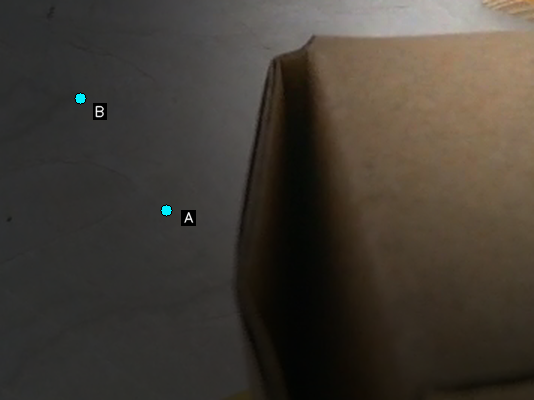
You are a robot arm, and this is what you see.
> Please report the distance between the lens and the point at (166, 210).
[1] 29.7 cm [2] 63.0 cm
1
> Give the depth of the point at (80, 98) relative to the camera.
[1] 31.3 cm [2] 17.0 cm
1
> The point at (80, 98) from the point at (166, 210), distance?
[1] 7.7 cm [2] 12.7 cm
1
